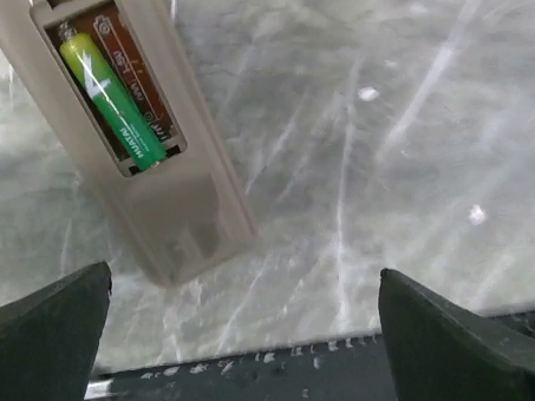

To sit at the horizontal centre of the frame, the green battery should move right.
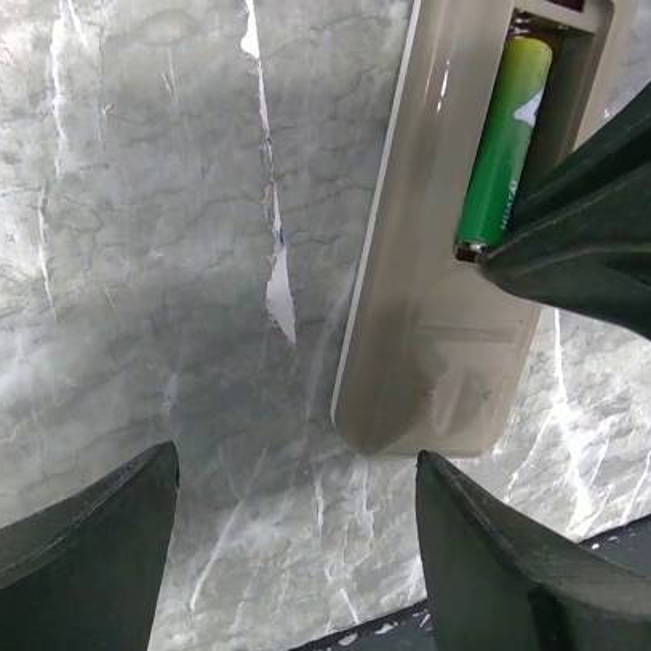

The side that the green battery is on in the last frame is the right.
